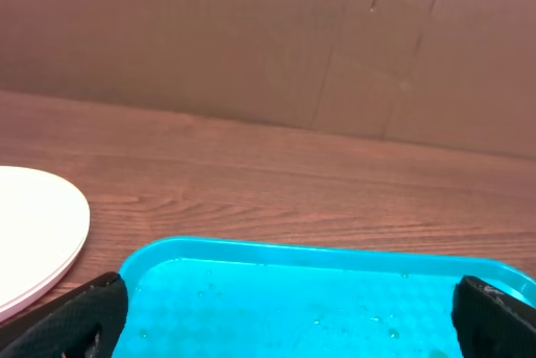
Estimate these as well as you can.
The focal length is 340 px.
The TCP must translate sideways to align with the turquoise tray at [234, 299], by 4.7 cm to the left.
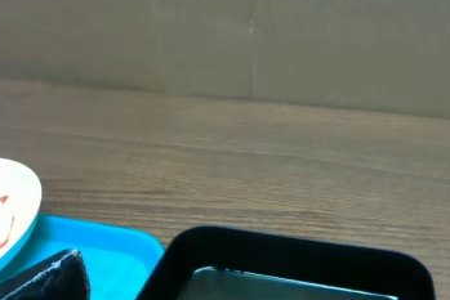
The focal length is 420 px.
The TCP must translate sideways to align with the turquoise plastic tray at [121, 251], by 13.8 cm to the left.
